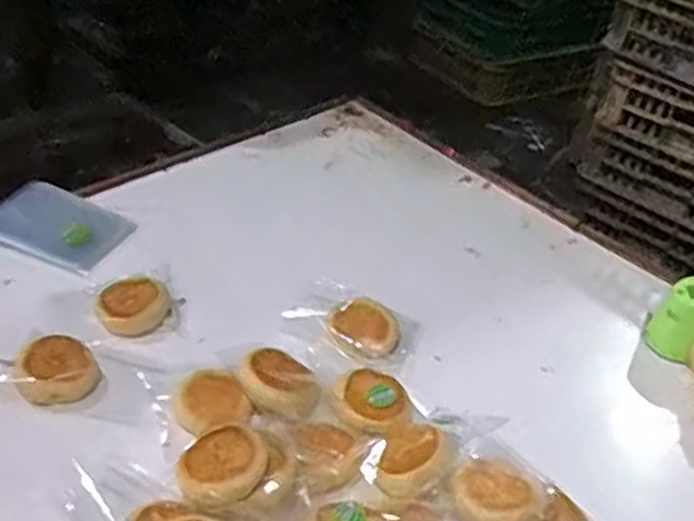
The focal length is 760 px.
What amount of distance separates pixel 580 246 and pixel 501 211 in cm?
14.6

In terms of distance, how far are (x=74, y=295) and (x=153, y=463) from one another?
303mm

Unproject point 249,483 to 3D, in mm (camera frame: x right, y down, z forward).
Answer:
(-101, 230, 782)

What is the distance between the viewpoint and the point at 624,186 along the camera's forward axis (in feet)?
5.355

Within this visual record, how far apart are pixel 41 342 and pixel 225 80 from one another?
3.565 feet

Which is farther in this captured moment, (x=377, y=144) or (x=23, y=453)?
(x=377, y=144)

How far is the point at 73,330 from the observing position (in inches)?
38.68

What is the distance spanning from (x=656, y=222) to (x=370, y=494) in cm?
103.3

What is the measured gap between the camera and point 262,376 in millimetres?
922

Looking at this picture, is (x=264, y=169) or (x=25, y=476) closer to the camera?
(x=25, y=476)

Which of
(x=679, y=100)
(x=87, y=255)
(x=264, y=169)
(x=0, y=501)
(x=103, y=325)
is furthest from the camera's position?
(x=679, y=100)

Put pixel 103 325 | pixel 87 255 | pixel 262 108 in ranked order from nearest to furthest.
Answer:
pixel 103 325 → pixel 87 255 → pixel 262 108

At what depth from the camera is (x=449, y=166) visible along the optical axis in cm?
142.5

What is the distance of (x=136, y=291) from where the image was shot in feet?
3.413

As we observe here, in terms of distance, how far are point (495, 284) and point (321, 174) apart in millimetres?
385

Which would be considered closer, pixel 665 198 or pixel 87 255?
pixel 87 255

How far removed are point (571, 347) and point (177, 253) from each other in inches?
23.89

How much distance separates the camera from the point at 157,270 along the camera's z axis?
1.091 meters

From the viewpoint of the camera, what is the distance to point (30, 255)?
1106mm

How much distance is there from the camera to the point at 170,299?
1034 mm

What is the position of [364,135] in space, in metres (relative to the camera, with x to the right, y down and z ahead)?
(0.033, -0.244, 1.490)

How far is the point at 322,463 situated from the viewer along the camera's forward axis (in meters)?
0.836

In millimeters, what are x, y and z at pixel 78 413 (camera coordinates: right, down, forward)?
(-320, 182, 892)
